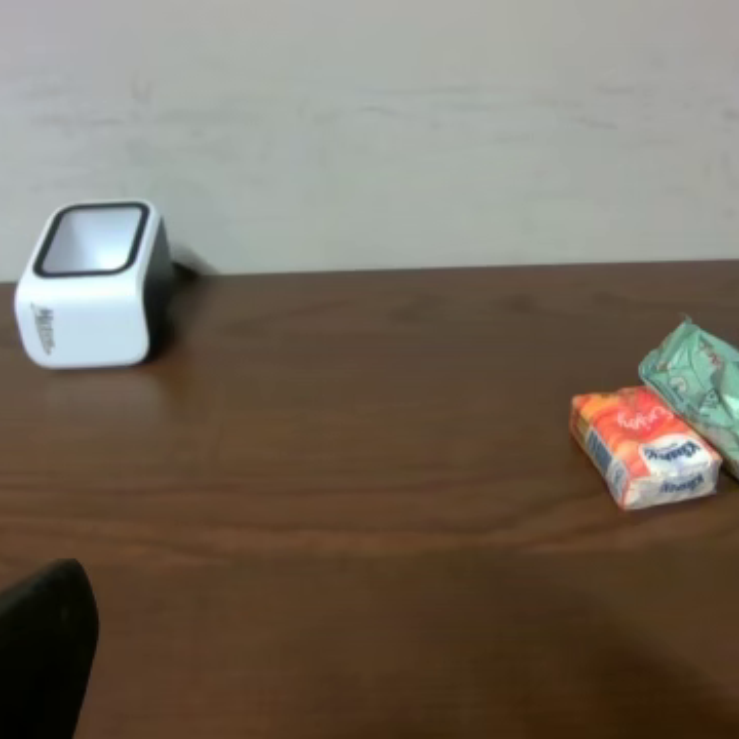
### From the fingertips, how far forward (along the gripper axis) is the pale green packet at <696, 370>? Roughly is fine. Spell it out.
Twenty-seven centimetres

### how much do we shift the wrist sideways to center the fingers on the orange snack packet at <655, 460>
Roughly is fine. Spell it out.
Right twelve centimetres

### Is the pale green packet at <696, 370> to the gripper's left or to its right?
Right

